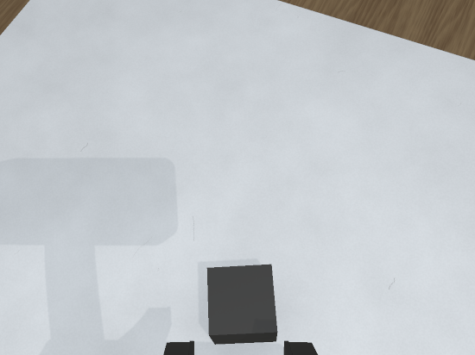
From the fingertips, the distance to the cube at (x=241, y=304) comes to 4.3 centimeters.
Measured at the fingertips, my distance to point (x=326, y=135) is 13.3 centimeters.
For a straight-on approach to point (x=442, y=215), shift the end effector 9.8 centimeters to the right and 1.3 centimeters up.
In the wrist camera image, the vertical offset of point (x=389, y=223) from the gripper's pointing line is 0.9 centimeters up.
The arm's lateral step to align the jaws with point (x=389, y=223) is 7.4 centimeters to the right.
Along where the gripper points, the separation between its tips and point (x=442, y=215) is 8.3 centimeters.
